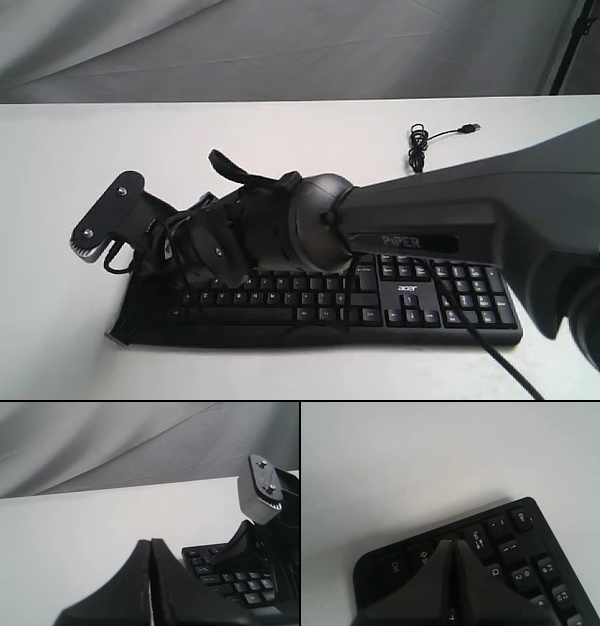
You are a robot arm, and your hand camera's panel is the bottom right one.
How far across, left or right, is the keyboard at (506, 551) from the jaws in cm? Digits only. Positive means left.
-3.8
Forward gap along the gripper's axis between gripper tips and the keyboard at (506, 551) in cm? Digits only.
3.6
